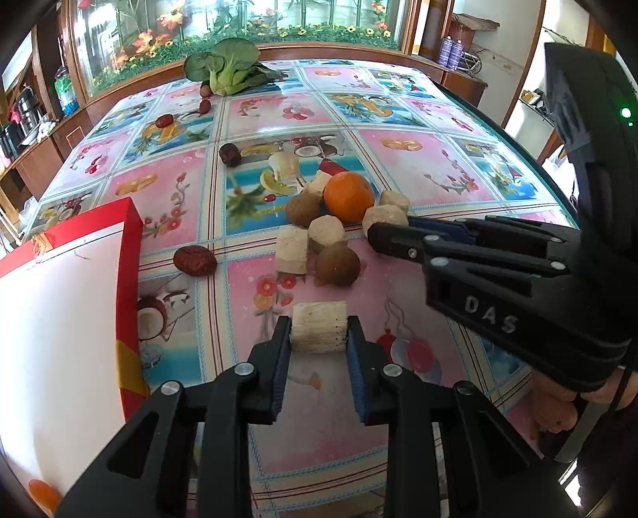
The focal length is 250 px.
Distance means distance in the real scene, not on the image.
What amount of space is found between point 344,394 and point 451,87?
160.7 cm

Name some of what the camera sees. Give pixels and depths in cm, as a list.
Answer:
- pale cut chunk [319, 327]: 10.5 cm
- orange [349, 196]: 15.2 cm
- bok choy [229, 66]: 27.2 cm
- glossy fruit-patterned cloth [419, 167]: 22.0 cm

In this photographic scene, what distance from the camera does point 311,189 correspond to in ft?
0.540

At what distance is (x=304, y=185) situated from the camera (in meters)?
0.191

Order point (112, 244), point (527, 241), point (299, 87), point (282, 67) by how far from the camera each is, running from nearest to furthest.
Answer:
1. point (527, 241)
2. point (112, 244)
3. point (299, 87)
4. point (282, 67)

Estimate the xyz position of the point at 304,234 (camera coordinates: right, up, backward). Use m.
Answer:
(-0.006, 0.016, -0.135)

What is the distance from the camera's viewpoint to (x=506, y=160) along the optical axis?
0.274m

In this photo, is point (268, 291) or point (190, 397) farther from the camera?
point (268, 291)

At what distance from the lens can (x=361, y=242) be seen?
162 mm

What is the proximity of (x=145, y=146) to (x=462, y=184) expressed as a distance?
0.374m

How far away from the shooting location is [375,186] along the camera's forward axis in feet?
0.646

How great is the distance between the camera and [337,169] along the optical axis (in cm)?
20.6

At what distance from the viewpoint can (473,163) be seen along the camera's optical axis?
0.807ft

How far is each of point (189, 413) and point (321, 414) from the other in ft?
0.218

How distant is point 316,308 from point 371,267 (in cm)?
5.6

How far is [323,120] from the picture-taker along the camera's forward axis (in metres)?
0.260

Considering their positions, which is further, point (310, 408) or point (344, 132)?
point (344, 132)

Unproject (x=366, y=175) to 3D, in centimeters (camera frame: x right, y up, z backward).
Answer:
(4.4, 7.7, -20.4)
